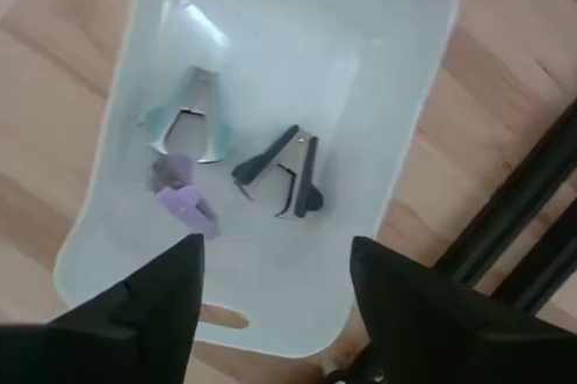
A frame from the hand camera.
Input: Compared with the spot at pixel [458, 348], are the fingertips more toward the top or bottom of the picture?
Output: top
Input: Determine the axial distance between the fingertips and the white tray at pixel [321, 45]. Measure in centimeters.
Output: 13.6 centimeters
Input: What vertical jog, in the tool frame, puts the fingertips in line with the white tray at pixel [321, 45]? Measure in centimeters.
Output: 5.6 centimeters up
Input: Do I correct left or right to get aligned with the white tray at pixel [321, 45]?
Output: right
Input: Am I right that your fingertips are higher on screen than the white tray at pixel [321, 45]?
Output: no
